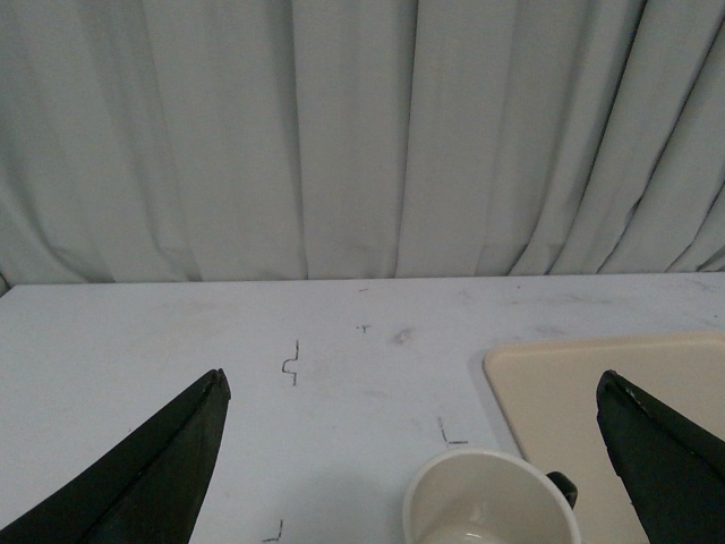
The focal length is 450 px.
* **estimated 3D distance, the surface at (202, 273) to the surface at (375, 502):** 15 in
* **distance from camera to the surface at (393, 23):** 17 in
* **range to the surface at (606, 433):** 4 in
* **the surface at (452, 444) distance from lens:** 15 in
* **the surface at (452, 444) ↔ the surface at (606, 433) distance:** 12 in
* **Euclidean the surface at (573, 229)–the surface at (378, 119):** 12 in
